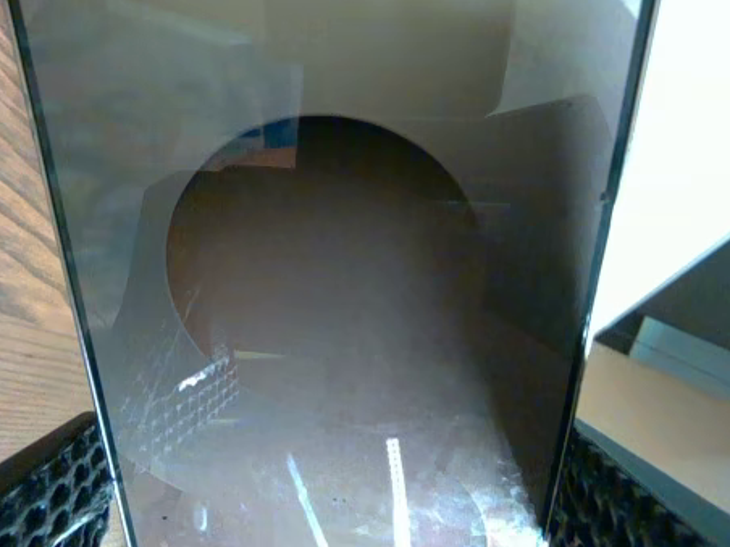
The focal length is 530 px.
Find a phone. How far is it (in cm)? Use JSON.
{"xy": [331, 134], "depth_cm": 7.3}
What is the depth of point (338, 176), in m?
0.075
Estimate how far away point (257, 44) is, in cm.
6.9
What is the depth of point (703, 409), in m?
0.876
